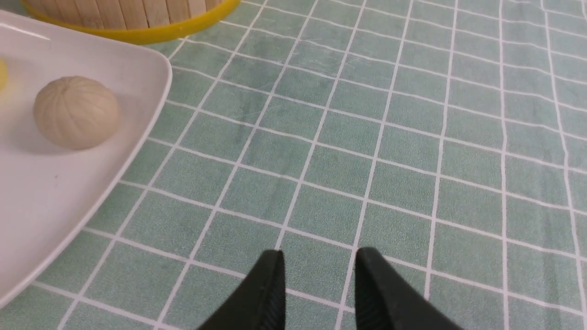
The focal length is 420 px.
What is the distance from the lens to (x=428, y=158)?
1.059 feet

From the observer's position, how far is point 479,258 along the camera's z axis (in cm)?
27.4

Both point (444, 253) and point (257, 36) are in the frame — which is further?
point (257, 36)

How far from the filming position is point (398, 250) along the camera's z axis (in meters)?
0.27

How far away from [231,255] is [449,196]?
0.16 metres

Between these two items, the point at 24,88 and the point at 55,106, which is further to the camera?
the point at 24,88

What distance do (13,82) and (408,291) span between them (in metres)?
0.36

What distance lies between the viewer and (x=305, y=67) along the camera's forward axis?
1.232 feet

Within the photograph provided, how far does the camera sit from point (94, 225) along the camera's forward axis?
0.27 meters

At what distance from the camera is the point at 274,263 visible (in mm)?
104

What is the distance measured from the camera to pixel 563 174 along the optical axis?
32.4cm

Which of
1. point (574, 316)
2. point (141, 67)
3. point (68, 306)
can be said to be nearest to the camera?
point (68, 306)

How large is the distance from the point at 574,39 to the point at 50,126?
0.49m

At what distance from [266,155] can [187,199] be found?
6.6 cm

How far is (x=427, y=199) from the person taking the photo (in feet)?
0.98

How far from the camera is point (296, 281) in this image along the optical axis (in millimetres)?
255

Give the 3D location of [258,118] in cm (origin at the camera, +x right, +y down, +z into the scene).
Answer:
(-3.5, -4.4, 33.4)

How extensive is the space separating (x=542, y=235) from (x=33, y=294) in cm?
32.5

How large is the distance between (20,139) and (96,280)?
0.421 feet

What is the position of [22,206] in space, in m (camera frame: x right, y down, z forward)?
(-0.178, 0.021, 0.266)

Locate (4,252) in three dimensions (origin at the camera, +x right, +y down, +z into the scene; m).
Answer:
(-0.176, 0.047, 0.247)

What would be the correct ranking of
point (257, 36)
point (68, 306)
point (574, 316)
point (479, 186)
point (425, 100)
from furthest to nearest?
point (257, 36)
point (425, 100)
point (479, 186)
point (574, 316)
point (68, 306)

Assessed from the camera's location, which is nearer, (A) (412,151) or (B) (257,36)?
(A) (412,151)
